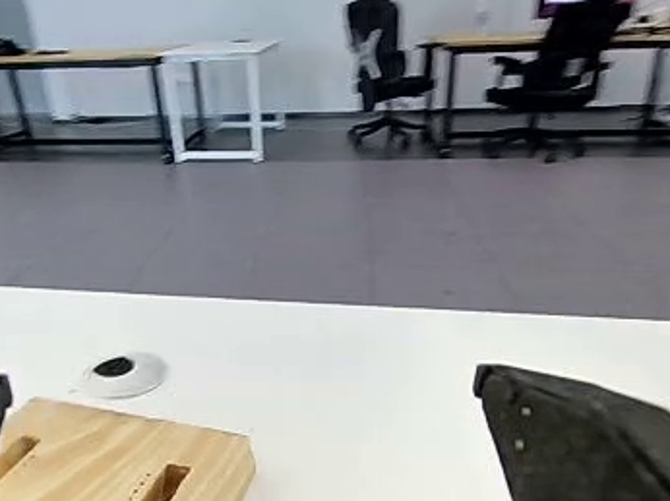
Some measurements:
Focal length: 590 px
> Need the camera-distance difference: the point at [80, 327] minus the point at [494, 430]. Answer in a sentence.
How much farther the point at [80, 327] is than the point at [494, 430] from the camera: 13.1 inches.
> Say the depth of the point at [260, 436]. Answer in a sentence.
From where the picture was taken, the point at [260, 436] is about 12.6 inches away.
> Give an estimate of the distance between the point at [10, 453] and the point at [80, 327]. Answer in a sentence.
Taking depth into account, the point at [10, 453] and the point at [80, 327] are 5.9 inches apart.
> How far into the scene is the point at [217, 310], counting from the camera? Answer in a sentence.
As far as I can tell, the point at [217, 310] is 17.8 inches from the camera.
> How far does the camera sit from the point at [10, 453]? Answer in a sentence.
In camera coordinates, the point at [10, 453] has a depth of 11.4 inches.
